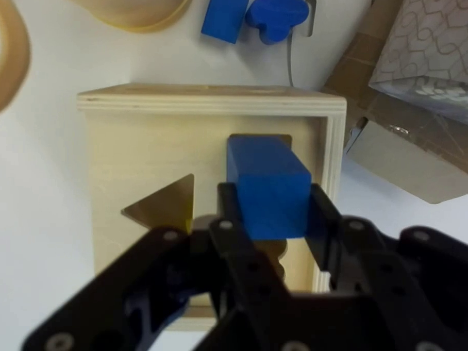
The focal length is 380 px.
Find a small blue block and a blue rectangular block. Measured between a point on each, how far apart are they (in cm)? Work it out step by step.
Small blue block: at (225, 15), depth ≈ 29.8 cm
Blue rectangular block: at (264, 158), depth ≈ 17.0 cm
Offset across the image ≈ 11.6 cm
Depth offset = 29.8 - 17.0 = 12.8 cm
Distance = √(offset across the image² + depth offset²) = √(11.6² + 12.8²) = 17.3 cm
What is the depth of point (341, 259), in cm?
11.9
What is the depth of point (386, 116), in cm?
28.8
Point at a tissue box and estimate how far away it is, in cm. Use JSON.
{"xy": [459, 36], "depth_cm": 19.7}
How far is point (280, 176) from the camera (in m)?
0.151
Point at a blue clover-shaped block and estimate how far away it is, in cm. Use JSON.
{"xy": [278, 11], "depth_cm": 27.8}
